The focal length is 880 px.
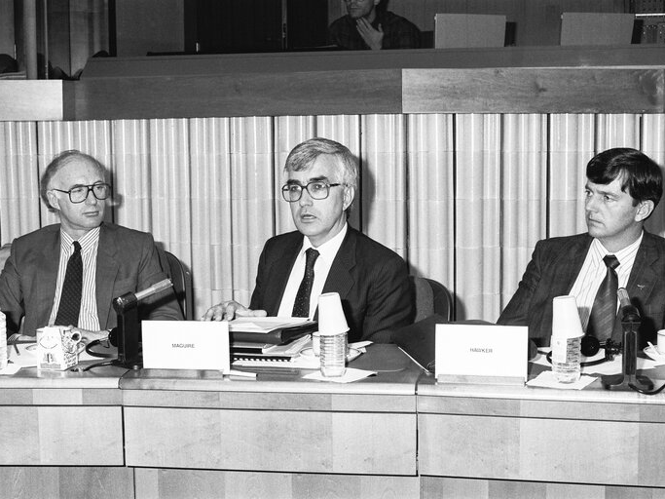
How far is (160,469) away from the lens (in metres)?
2.14

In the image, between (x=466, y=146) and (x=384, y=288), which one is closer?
(x=384, y=288)

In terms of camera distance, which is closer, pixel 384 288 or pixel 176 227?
pixel 384 288

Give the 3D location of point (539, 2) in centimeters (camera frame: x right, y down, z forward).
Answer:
(175, -208, 743)

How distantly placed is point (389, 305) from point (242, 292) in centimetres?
137

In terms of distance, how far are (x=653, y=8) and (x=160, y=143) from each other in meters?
4.06

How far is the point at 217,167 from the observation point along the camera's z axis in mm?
4017

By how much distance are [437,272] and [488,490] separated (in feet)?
6.37

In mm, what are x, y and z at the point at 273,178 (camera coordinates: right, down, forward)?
(-267, -317, 3974)

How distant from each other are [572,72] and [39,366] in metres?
2.49

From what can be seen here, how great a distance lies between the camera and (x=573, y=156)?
375 cm

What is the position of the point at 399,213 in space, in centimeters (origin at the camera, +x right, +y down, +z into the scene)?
(30, -16, 389)

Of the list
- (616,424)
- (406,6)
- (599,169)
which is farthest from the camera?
(406,6)

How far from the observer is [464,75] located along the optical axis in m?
3.75

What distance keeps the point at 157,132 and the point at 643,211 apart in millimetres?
2219

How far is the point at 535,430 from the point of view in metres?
1.98

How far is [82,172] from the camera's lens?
3.24 metres

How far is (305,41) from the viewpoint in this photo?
515 centimetres

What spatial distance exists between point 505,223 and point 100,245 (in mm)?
1714

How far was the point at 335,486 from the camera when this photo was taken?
2.07 meters

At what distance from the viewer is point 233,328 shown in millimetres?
2348

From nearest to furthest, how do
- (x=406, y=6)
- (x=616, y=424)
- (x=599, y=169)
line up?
(x=616, y=424) → (x=599, y=169) → (x=406, y=6)

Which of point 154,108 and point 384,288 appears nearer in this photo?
point 384,288
